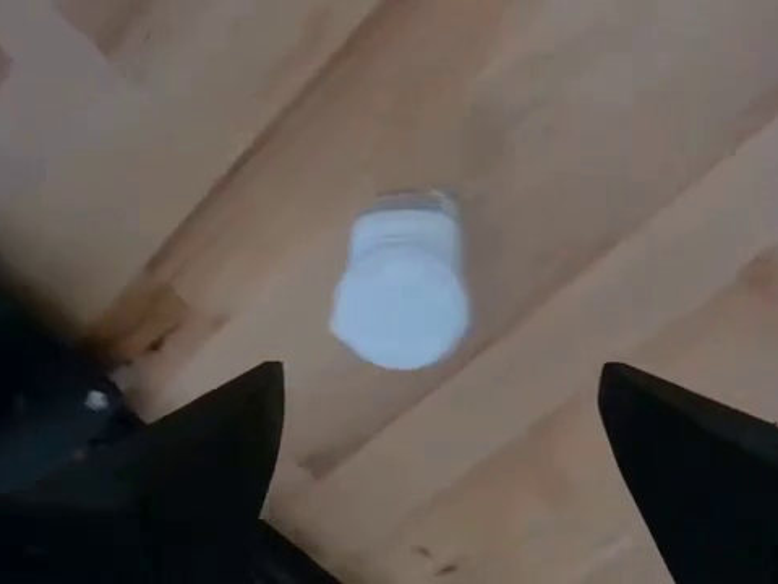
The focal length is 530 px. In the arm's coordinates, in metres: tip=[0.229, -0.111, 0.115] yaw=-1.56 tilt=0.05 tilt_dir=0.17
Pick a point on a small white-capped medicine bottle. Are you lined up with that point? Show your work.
Small white-capped medicine bottle: at (399, 299)
Where the gripper would land: (438, 314)
Error right in the picture ~ -0.011 m
Error up in the picture ~ 0.004 m
Picture right, in the arm's axes = (cos(yaw), sin(yaw)) = (cos(-1.56), sin(-1.56)) = (0.011, -1.000)
Picture up, in the arm's axes = (-sin(yaw), cos(yaw)) = (1.000, 0.011)
Move = error right * picture right + error up * picture up = -0.011 * (0.011, -1.000) + 0.004 * (1.000, 0.011) = (0.004, 0.011) m
Goal = tip + move = (0.229, -0.111) + (0.004, 0.011) = (0.233, -0.100) m
Length of the move = sqrt(0.004**2 + 0.011**2) = 0.012 m
Lined up (within 0.02 m)? 0.012 < 0.02, so yes
